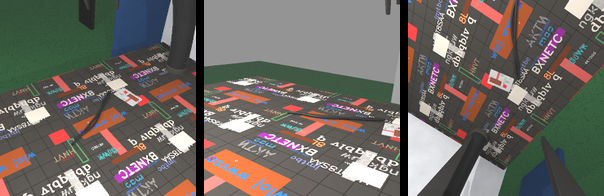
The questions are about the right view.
Along the viewing direction, how far away is the card seen at column 500, row 80?
[A] 84.0 cm
[B] 44.8 cm
[B]
How much further from the camera does the spot at column 421, row 120 appear to be than the spot at column 553, row 106?
[A] 22.5 cm
[B] 13.8 cm
[A]
Taking depth into account, what's the distance between the card seen at column 500, row 80 and the spot at column 591, row 70?
[A] 59.7 cm
[B] 28.3 cm
[B]
Can you tell if the spot at column 486, row 180 is closer to the camera than the spot at column 591, row 70?
[A] Yes
[B] No
[B]
For this image, determine the depth of the spot at column 514, row 27.
[A] 56.3 cm
[B] 36.2 cm
[B]
which one closer to camera, the spot at column 602, row 28 or the spot at column 582, row 152?
[A] the spot at column 602, row 28
[B] the spot at column 582, row 152
[A]
What is the true 3D distance from the spot at column 421, row 120 to the spot at column 582, row 152?
[A] 35.6 cm
[B] 149.1 cm
[C] 72.8 cm
[B]
